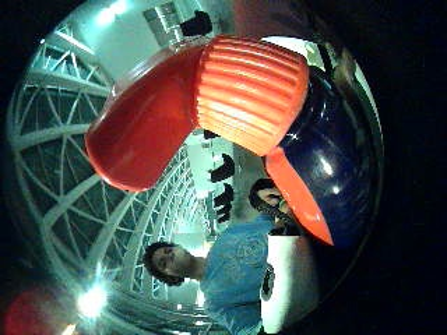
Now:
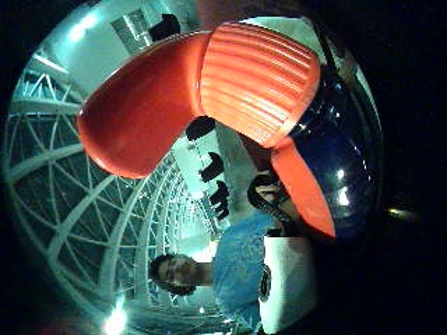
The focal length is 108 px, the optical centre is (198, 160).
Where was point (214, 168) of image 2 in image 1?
[224, 170]
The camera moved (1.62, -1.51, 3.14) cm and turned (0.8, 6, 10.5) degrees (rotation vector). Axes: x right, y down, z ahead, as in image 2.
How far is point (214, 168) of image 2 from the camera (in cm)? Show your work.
Match in image 1: (224, 170)
Lens distortion: small
Without the rotation = (224, 170) rotated by (-0.8, -6, -10.5) degrees = (214, 168)
Disparity in x = 214 - 214 = 0 px, too small to triangulate
Depth ~ 328.4 cm
